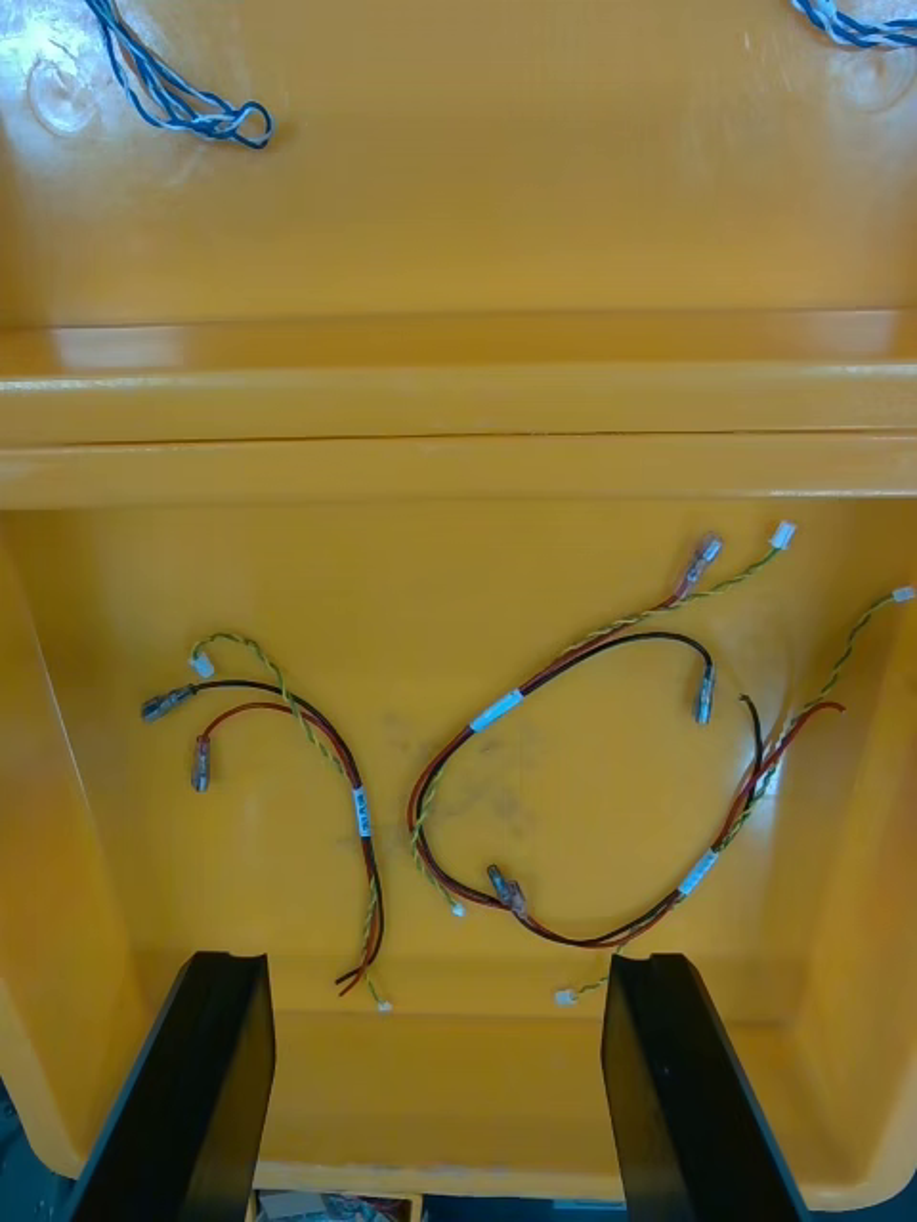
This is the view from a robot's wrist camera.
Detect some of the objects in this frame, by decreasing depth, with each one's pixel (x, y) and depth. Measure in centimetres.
blue white wire bundle: [155, 90]; 19.0 cm
yellow plastic bin: [442, 382]; 16.1 cm

